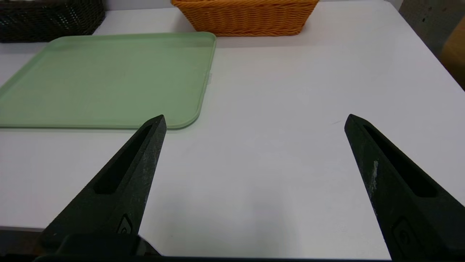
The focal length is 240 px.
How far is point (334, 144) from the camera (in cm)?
30.9
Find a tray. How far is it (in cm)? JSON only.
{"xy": [105, 81], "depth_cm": 42.9}
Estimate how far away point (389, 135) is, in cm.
31.3
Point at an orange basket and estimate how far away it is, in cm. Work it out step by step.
Position in the image: (226, 17)
Edges: (187, 18), (307, 18)
Apparent span = 307 - 187 = 120 px
Real span ~ 23.5 cm
Distance from the camera = focal length * real span / apparent span = 240 * 23.5 / 120 = 47.0 cm
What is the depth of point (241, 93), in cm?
38.6
